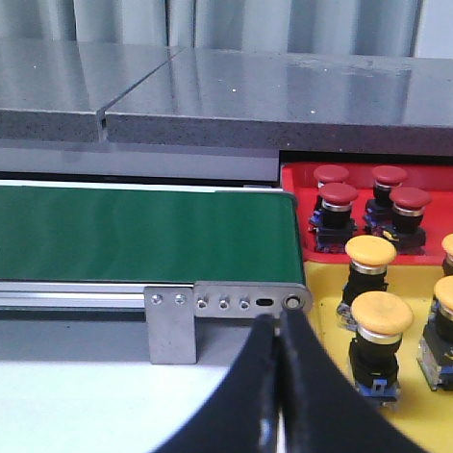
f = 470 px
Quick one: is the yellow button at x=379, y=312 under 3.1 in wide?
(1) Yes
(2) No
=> 1
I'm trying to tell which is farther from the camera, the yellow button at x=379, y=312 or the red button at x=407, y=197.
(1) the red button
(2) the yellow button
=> 1
